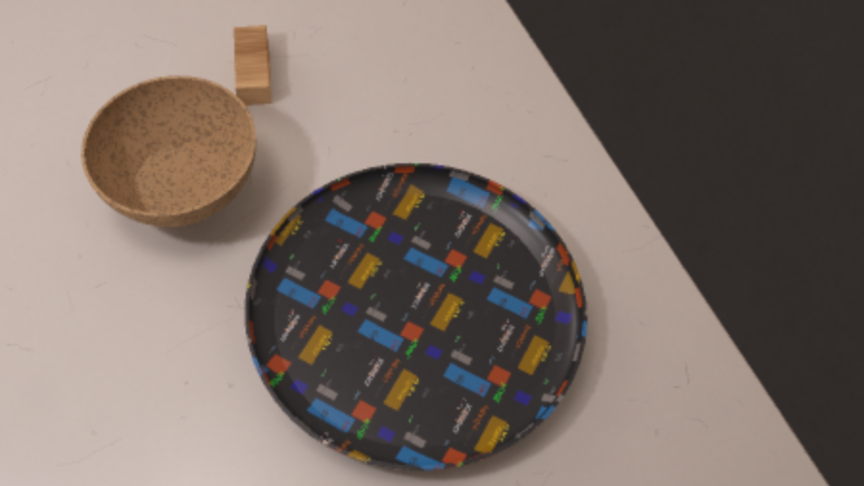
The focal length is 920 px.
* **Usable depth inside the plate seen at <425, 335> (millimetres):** 12mm
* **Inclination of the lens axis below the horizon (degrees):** 59°
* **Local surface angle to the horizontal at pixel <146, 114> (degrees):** 62°
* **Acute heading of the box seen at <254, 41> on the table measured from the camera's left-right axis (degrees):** 83°
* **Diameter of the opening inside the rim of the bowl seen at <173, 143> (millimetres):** 104mm
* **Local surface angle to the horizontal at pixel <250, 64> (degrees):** 0°
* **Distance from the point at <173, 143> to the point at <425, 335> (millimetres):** 219mm
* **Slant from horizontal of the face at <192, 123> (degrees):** 52°
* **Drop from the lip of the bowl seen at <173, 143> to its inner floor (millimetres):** 42mm
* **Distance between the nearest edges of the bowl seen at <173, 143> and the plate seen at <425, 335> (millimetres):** 31mm
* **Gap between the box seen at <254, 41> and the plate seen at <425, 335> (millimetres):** 89mm
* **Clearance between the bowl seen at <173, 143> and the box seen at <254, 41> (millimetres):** 29mm
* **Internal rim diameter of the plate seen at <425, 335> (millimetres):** 202mm
